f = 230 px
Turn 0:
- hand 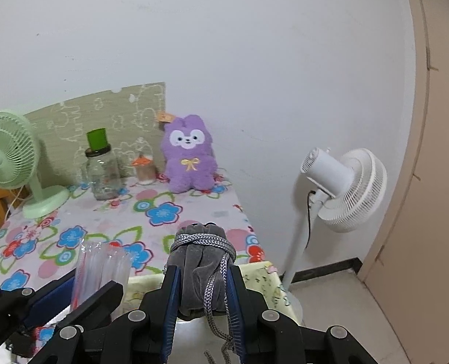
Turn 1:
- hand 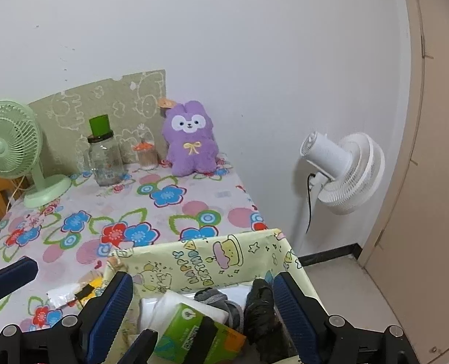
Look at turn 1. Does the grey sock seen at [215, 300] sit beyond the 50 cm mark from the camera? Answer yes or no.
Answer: no
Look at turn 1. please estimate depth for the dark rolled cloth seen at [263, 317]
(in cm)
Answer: about 18.3 cm
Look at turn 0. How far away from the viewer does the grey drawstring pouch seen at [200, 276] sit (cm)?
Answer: about 11.0 cm
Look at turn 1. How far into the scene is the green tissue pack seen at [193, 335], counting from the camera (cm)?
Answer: about 15.4 cm
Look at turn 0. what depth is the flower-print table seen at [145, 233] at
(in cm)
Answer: about 42.4 cm
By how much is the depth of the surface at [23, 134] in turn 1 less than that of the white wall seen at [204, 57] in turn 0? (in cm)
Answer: 21.5 cm
